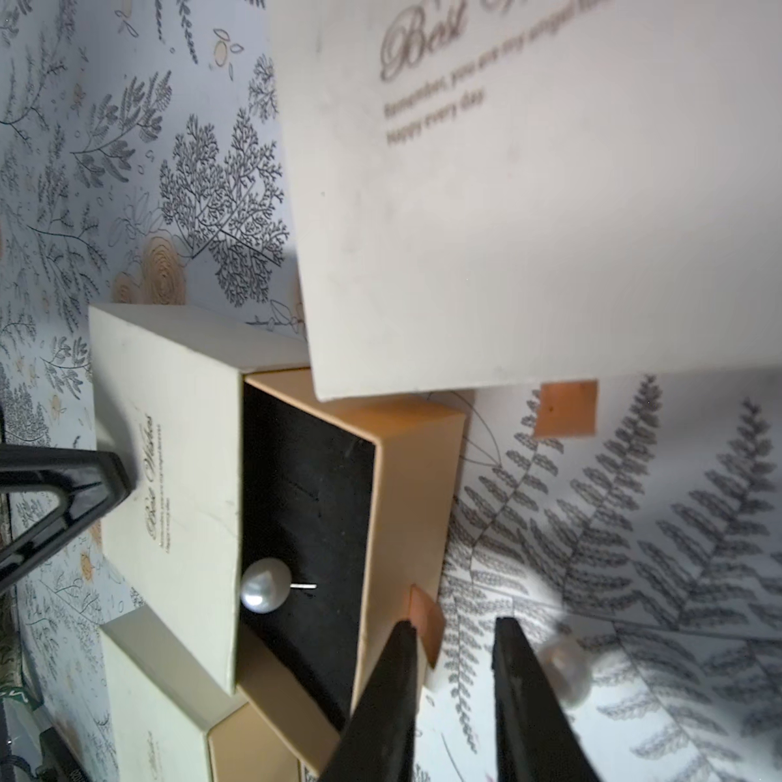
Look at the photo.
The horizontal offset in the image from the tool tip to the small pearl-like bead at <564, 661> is 0.025 m right.
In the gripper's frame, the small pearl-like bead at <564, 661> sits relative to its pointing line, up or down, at 0.007 m down.
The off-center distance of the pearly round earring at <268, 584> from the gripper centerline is 0.050 m left.
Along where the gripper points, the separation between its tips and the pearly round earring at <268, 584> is 0.022 m.
